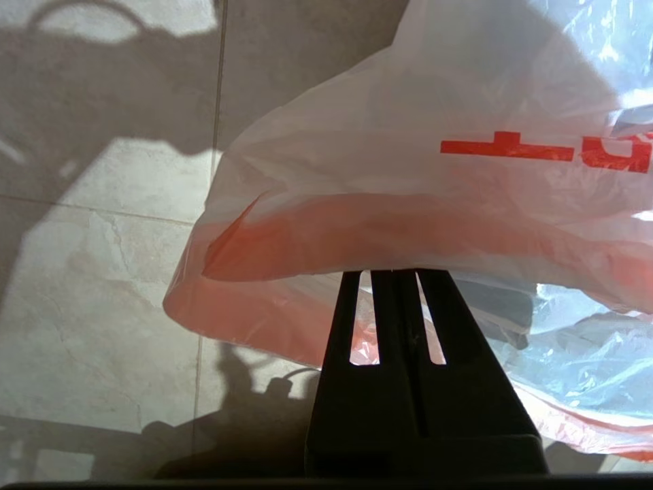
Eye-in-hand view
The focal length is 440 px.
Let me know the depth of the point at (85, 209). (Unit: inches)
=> approximately 16.4 in
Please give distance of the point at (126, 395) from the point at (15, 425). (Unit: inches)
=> approximately 5.6 in
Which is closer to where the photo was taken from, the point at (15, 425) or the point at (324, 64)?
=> the point at (324, 64)
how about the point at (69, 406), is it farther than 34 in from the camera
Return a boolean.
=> false
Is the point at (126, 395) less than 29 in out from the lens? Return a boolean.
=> true
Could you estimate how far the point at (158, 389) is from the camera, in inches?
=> approximately 20.5 in
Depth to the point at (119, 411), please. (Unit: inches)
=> approximately 21.1 in
